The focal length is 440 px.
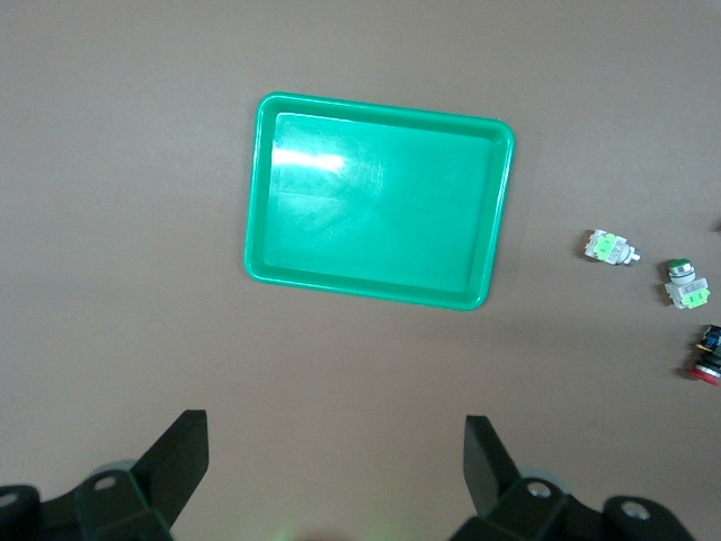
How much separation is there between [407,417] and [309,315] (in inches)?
8.45

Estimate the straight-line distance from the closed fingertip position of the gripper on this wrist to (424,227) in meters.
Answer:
0.47

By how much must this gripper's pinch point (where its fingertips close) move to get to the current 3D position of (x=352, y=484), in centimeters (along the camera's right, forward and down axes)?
(-0.9, 51.8, 26.5)

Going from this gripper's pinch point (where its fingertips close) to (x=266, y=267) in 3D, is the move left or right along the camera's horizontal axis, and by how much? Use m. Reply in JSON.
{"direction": "left", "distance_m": 0.129}

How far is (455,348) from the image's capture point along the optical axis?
63.7 cm

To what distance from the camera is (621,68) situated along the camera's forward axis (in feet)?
1.84

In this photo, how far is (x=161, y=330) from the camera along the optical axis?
653 mm

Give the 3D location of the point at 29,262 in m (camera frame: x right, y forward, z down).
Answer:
(-0.498, 0.644, -0.020)

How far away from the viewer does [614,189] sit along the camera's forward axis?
0.59 m

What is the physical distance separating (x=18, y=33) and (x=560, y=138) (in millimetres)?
744

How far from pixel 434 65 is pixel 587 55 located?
0.20 metres

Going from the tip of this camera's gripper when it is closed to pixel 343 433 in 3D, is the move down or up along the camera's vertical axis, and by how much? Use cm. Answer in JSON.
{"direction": "down", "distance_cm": 18.0}

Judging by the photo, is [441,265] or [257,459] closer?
[441,265]

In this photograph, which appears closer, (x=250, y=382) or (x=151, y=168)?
(x=151, y=168)

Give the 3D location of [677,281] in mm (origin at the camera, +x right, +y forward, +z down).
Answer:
(423, 583, 8)

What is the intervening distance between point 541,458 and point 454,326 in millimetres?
249

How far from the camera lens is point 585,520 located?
0.332ft

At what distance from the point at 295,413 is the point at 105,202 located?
0.42 m

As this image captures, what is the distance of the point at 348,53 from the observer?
22.62 inches

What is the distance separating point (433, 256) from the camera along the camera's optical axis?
2.016 feet

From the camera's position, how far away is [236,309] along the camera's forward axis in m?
0.64

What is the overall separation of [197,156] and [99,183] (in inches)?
5.93

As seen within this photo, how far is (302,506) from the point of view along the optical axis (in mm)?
694

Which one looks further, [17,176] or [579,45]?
[17,176]

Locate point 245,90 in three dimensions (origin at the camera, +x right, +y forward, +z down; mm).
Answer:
(-161, 589, -250)
